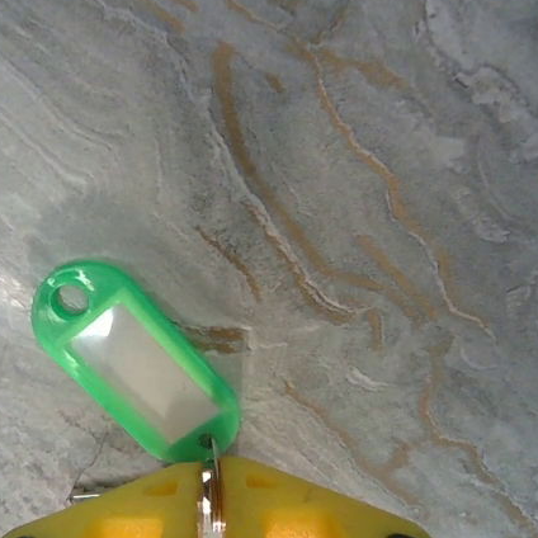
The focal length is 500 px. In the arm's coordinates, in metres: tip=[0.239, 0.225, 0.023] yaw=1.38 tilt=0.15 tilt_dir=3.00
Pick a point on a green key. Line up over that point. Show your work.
Green key: pixel (136, 362)
Where the gripper would land: (212, 453)
Error right in the image: about -0.014 m
Error up in the image: about 0.021 m
Image right, in the arm's axes = (cos(yaw), sin(yaw)) = (cos(1.38), sin(1.38)) = (0.190, 0.982)
Image up, in the arm's axes = (-sin(yaw), cos(yaw)) = (-0.982, 0.190)
Move = error right * image right + error up * image up = -0.014 * (0.190, 0.982) + 0.021 * (-0.982, 0.190) = (-0.023, -0.010) m
New position = tip + move = (0.239, 0.225) + (-0.023, -0.010) = (0.216, 0.215) m
Distance to move = sqrt((-0.023)^2 + (-0.010)^2) = 0.025 m
Lined up before moving (within 0.02 m)? 0.025 >= 0.02, so no
